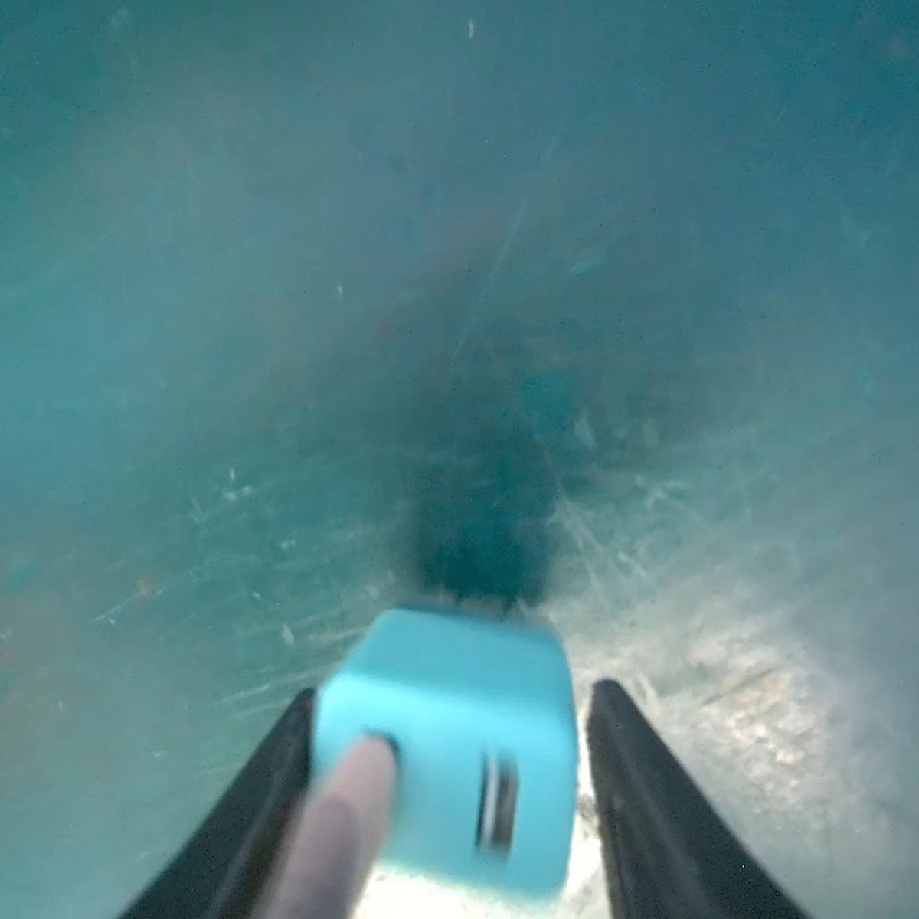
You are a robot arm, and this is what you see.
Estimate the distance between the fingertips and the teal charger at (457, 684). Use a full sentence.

The Euclidean distance from the gripper fingertips to the teal charger is 14 millimetres.

